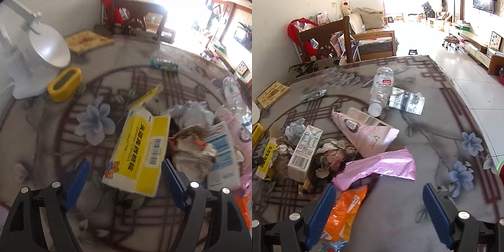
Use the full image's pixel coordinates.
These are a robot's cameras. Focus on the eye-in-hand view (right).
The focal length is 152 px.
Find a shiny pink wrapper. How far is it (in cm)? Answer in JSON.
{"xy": [380, 169], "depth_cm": 25.9}
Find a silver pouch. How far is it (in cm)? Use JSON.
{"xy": [406, 100], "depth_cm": 34.6}
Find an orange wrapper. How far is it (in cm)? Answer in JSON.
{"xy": [344, 214], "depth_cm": 20.2}
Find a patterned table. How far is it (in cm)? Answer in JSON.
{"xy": [405, 238], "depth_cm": 21.5}
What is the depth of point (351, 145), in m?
0.311
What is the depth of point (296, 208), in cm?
26.4
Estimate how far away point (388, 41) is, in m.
1.723
